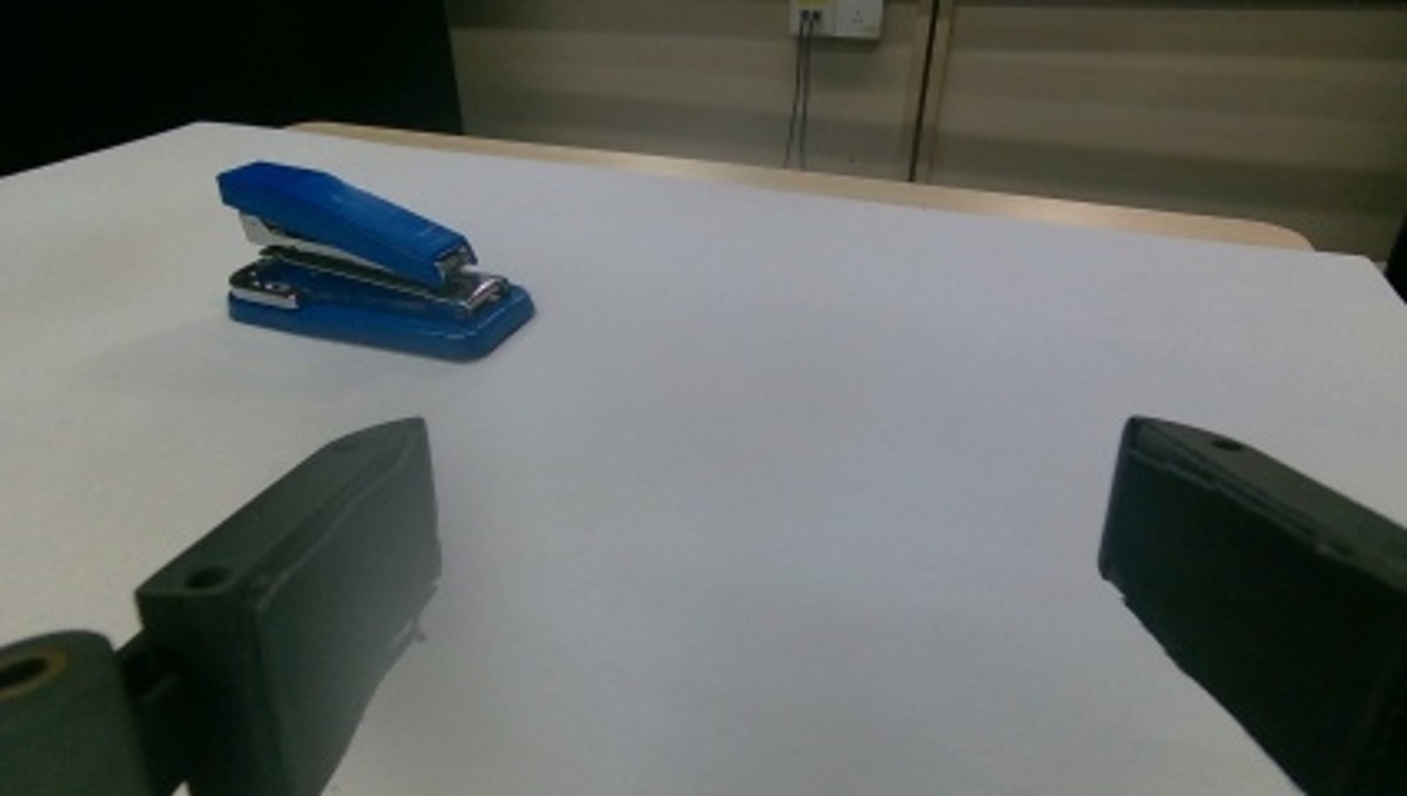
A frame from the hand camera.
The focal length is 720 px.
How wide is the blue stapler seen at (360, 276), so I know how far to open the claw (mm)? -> 59 millimetres
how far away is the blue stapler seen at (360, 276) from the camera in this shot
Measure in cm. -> 29.3 centimetres
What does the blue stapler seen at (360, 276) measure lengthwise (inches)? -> 5.0 inches
